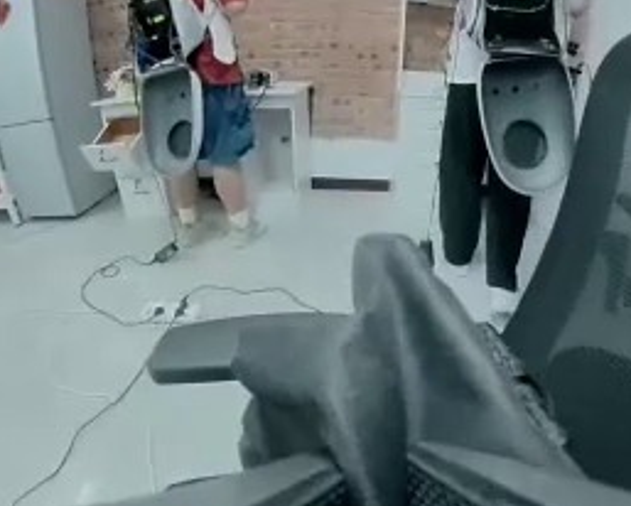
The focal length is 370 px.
<question>How far off is the spot at <386, 45> from whoever took this picture? [metres]</question>
<answer>It's roughly 2.10 m from the lens.</answer>
<question>How far off is the spot at <612, 173> from whoever took this picture? [metres]</question>
<answer>It's roughly 0.25 m from the lens.</answer>
<question>How far off is the spot at <335, 303> from whoever took this picture? [metres]</question>
<answer>It's roughly 1.49 m from the lens.</answer>
<question>How far off is the spot at <92, 79> from whoever took this picture? [metres]</question>
<answer>It's roughly 2.30 m from the lens.</answer>
<question>How far off is the spot at <435, 121> from whoever took this picture? [metres]</question>
<answer>It's roughly 1.68 m from the lens.</answer>
<question>How far off is the spot at <310, 79> from whoever took this picture? [metres]</question>
<answer>It's roughly 2.26 m from the lens.</answer>
<question>Is the spot at <244, 148> less than 1 m out from the lens?</question>
<answer>No</answer>
